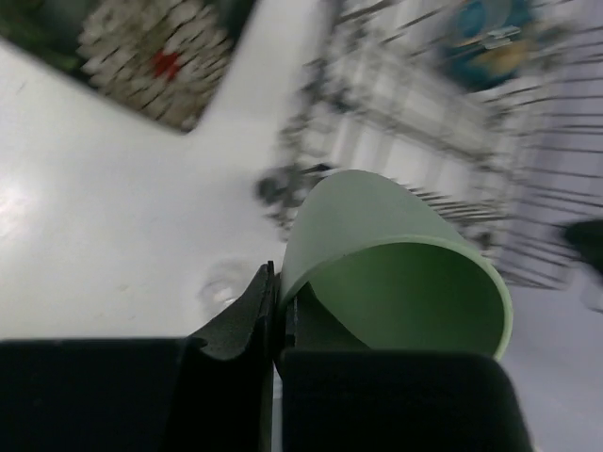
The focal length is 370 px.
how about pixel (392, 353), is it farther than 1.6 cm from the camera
yes

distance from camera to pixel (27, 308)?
36.9 cm

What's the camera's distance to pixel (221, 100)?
40.5 cm

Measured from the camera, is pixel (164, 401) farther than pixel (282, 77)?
no

